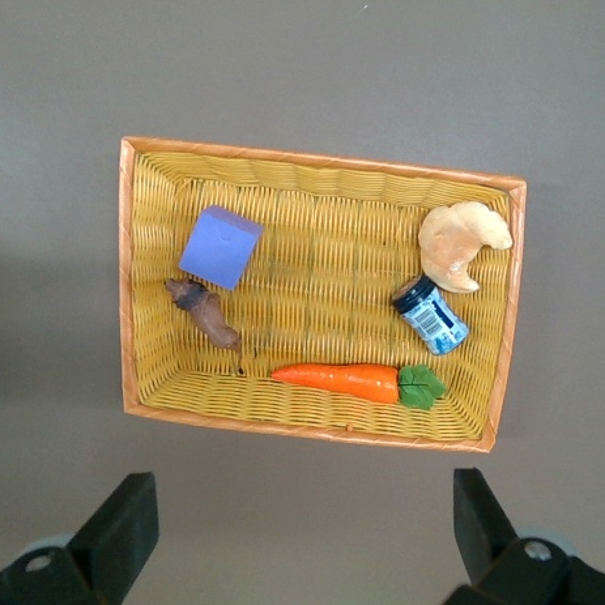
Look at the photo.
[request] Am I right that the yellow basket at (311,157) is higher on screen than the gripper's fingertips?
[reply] Yes
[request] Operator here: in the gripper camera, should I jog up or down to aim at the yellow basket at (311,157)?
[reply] Up
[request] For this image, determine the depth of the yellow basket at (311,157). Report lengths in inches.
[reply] Roughly 18.8 in
